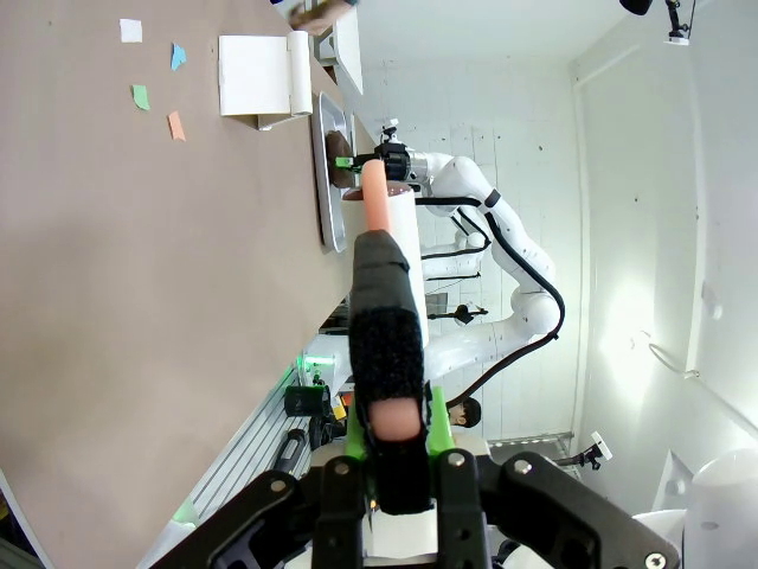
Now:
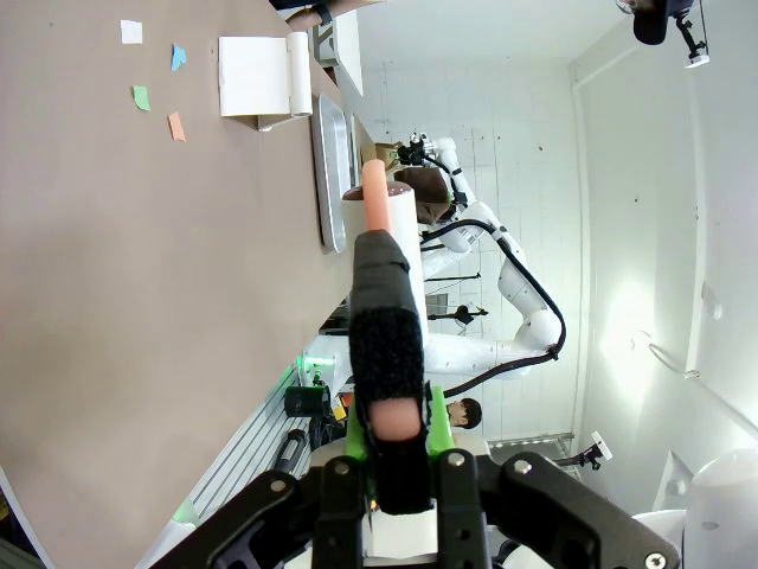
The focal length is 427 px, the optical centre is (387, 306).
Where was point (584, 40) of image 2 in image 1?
[584, 40]
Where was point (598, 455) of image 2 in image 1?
[598, 455]
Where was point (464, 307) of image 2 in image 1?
[464, 306]
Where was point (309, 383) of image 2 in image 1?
[309, 382]
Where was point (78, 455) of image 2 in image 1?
[78, 456]
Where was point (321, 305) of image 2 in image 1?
[321, 304]
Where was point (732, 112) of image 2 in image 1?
[732, 111]
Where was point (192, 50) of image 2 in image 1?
[192, 49]
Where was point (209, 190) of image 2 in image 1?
[208, 189]
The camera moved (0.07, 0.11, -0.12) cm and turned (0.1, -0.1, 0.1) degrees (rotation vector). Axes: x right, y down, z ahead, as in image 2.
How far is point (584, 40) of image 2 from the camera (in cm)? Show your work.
Same point in image 1: (584, 40)
Lens distortion: too large to triangulate
Estimated depth: about 294.5 cm
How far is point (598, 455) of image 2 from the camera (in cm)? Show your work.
Same point in image 1: (598, 455)
Lens distortion: too large to triangulate
Estimated depth: about 76.7 cm
